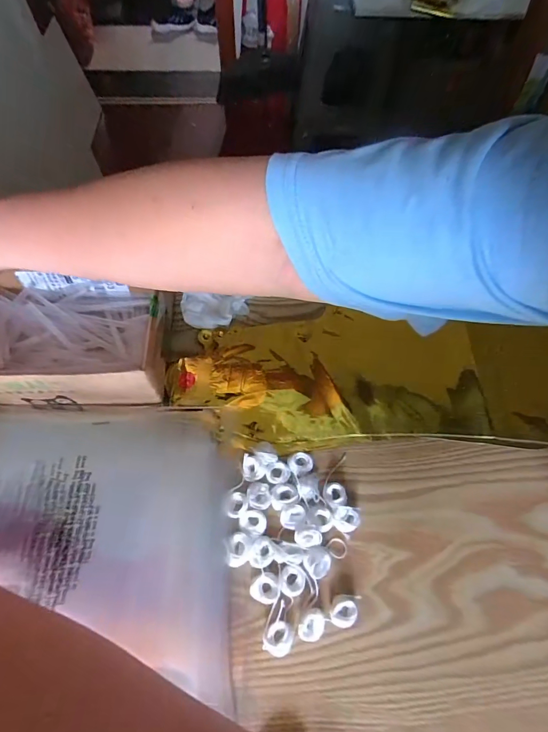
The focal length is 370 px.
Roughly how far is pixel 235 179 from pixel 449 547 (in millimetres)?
316

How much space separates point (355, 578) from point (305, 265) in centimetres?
24.2

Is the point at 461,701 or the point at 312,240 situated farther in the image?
the point at 461,701

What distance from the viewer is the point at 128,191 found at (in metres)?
0.21

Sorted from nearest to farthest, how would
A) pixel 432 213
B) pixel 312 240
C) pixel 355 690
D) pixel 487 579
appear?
pixel 432 213 < pixel 312 240 < pixel 355 690 < pixel 487 579

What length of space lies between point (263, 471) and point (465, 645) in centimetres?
19.5

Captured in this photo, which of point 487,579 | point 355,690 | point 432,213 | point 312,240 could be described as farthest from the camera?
point 487,579

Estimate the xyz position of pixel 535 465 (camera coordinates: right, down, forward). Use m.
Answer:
(0.236, 0.089, 0.334)

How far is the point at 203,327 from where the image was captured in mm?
369

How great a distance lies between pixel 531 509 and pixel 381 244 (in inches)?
11.15

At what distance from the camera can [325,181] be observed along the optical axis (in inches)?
7.54

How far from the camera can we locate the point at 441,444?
0.34m

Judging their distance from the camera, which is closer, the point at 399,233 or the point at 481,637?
the point at 399,233

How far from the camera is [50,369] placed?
0.983 ft

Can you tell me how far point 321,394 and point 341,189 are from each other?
200mm

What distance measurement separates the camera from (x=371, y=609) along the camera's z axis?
28.3 cm

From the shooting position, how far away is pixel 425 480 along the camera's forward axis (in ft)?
1.07

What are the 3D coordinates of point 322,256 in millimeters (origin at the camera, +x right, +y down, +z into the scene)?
(26, -60, 201)

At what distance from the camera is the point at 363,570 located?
0.29 metres

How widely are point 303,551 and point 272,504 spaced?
0.139 ft

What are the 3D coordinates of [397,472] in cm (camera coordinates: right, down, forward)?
(10.9, 9.3, 32.8)

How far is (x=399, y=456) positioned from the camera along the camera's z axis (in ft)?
1.09

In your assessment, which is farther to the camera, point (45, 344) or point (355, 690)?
point (45, 344)
